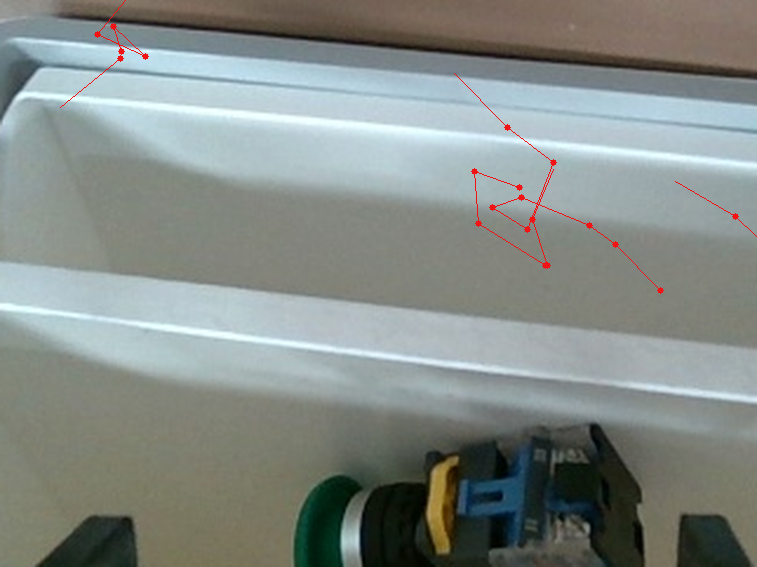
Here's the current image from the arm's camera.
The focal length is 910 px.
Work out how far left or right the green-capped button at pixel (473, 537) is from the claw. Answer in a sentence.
Seen from the wrist camera, the green-capped button at pixel (473, 537) is offset from the fingertips by 0.012 m right.
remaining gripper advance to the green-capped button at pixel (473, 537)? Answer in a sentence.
The fingertips would come level with the green-capped button at pixel (473, 537) after a forward move of 0.033 m.
